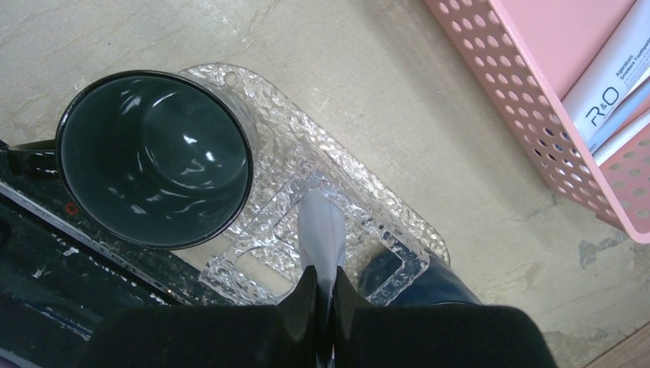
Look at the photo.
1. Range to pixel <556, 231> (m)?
0.314 m.
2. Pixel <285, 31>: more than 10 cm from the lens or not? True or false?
True.
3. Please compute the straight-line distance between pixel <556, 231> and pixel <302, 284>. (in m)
0.301 m.
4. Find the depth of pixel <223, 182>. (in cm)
23.9 cm.
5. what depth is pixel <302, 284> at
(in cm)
11.3 cm.
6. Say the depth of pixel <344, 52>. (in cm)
24.1 cm.
